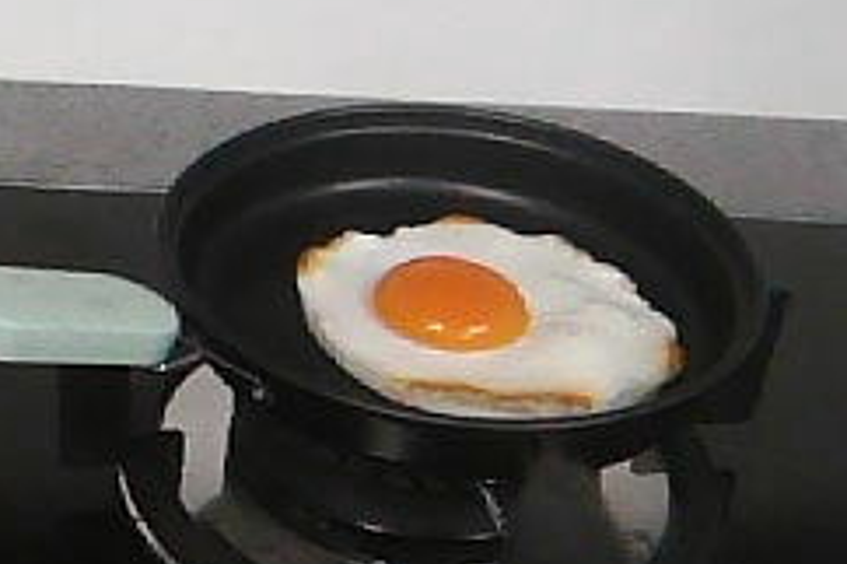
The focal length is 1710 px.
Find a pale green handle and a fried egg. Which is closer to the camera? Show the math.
Pale green handle: at (19, 317), depth ≈ 38.9 cm
Fried egg: at (460, 317), depth ≈ 46.4 cm
Compare the depths: 38.9 < 46.4
Closer: pale green handle
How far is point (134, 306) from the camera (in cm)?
41.6
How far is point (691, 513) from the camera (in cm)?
50.5
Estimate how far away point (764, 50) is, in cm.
74.6
